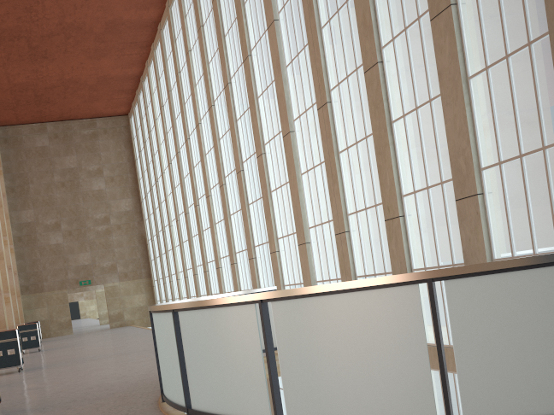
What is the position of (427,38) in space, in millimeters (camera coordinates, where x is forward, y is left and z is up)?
(15773, -2977, 3317)

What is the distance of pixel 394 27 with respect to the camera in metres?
17.1

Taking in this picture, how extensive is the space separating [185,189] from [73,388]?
84.4ft

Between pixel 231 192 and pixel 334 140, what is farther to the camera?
pixel 231 192

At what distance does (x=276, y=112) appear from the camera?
83.7 ft

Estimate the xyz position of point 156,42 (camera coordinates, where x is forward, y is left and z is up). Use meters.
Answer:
(46.14, 7.24, 9.79)

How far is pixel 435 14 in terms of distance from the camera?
15114 mm

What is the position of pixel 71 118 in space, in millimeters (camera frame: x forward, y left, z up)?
(61384, 16619, 7199)

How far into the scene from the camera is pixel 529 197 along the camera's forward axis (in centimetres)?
1301

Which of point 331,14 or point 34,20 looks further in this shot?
point 34,20

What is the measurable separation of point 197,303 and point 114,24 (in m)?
35.7

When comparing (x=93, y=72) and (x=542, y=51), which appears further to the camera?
(x=93, y=72)

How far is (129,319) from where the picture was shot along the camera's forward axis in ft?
201

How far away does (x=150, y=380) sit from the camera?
56.7ft

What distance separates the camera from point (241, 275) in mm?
32738

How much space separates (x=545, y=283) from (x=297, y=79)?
54.4 ft

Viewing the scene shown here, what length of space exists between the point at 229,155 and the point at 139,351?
9.32 metres

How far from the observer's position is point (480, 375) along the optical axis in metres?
7.54

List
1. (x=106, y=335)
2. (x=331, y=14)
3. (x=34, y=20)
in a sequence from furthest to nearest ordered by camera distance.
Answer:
(x=106, y=335)
(x=34, y=20)
(x=331, y=14)

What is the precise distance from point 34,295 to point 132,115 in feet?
54.1

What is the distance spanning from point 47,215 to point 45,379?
4120 centimetres

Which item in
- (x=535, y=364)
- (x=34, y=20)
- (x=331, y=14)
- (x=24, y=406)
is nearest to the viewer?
(x=535, y=364)

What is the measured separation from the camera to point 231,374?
959cm
